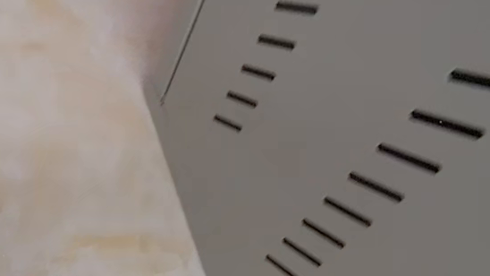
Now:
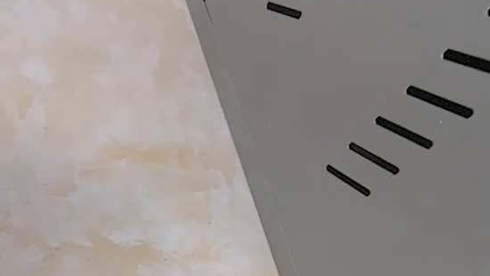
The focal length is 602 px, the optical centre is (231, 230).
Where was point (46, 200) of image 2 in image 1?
out of view
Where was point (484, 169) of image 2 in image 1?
[381, 270]
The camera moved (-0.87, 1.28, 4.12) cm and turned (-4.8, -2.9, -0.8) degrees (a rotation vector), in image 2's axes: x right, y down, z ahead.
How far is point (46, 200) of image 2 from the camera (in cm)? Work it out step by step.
Same point in image 1: out of view, so can't triangulate
Estimated depth ~ 29.3 cm
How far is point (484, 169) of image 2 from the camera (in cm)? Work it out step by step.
Same point in image 1: (381, 270)
Lens distortion: small
Without the rotation = (381, 270) rotated by (4.8, 2.9, 0.8) degrees = (413, 222)
Parallax in x = 413 - 484 = -71 px
Pixels from centre = 413 - 231 = 182 px
Depth = (focal length * move right - pixels from centre * move ahead) / parallax = (602 * (-0.87) - 182 * 4.12) / (-71) = (-523.74 - 749.84) / (-71) = -1273.58 / (-71) = 17.9 cm
